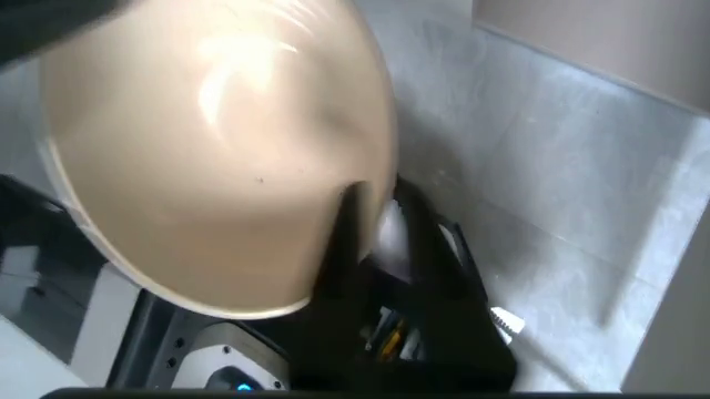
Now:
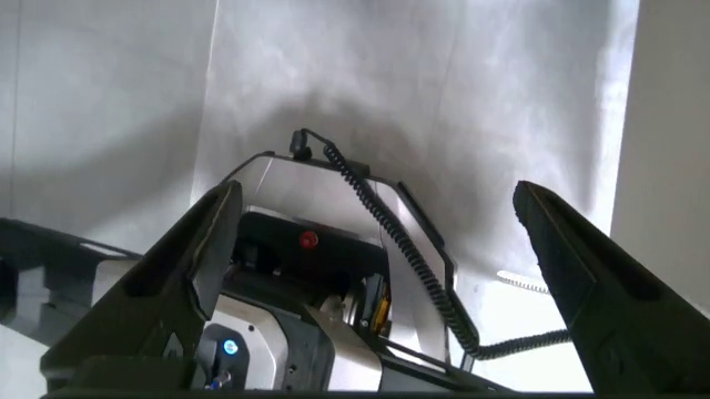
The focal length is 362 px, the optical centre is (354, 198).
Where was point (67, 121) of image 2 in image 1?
hidden
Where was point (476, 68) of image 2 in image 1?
[529, 147]
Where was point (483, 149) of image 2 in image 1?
[513, 234]
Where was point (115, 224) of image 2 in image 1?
hidden
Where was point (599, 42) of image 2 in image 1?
[668, 159]
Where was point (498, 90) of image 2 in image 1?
[546, 178]
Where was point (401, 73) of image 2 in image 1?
[446, 130]
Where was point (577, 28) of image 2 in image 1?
[649, 137]
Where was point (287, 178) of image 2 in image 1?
hidden
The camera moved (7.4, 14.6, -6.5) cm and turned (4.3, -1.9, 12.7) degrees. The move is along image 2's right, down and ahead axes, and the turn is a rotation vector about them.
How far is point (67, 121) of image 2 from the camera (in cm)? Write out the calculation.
Same point in image 1: hidden, so can't triangulate
Depth by eye ~ 61.5 cm
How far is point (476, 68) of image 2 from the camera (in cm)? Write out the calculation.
Same point in image 1: (529, 147)
Lens distortion: small
Corrected for the turn = (529, 147) rotated by (-4.3, 1.9, -12.7) degrees = (529, 135)
Shift in y = 135 - 68 = 67 px
Pixels from centre = 135 - 198 = -63 px
Depth = (focal length * move down - pixels from centre * move ahead) / shift = (362 * 14.6 - (-63) * (-6.5)) / 67 = (5285.2 - 409.5) / 67 = 4875.7 / 67 = 72.8 cm
